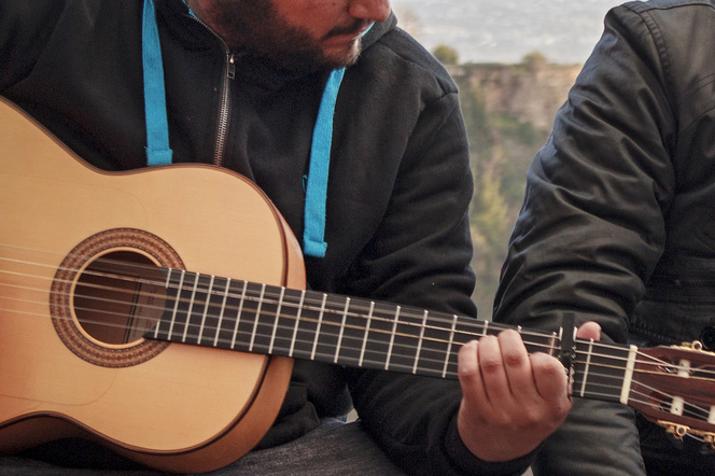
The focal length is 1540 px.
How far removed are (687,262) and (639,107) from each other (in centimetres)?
23

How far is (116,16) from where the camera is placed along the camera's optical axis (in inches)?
80.2

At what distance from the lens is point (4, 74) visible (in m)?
2.01

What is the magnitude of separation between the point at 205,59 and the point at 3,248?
1.22 ft

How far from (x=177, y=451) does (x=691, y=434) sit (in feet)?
2.13

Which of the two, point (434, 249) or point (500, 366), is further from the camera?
point (434, 249)

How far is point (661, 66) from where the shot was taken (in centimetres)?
215

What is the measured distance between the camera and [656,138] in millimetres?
2119

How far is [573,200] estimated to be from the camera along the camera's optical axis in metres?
2.08

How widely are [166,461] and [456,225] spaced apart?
1.69 ft

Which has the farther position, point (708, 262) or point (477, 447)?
point (708, 262)

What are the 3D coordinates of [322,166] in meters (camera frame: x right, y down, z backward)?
(-0.04, -0.09, -2.02)

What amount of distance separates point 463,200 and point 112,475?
61 cm

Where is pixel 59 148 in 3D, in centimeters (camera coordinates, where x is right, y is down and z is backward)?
(-36, -11, -193)

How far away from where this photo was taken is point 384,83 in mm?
2080

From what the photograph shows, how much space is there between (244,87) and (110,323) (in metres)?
0.38

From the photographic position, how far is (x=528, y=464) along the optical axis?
1.85m

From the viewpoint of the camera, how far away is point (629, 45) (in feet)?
7.15

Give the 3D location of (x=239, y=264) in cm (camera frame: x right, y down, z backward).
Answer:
(-14, 3, -187)

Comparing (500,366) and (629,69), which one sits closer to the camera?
(500,366)

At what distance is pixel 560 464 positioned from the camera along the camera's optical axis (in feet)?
6.34
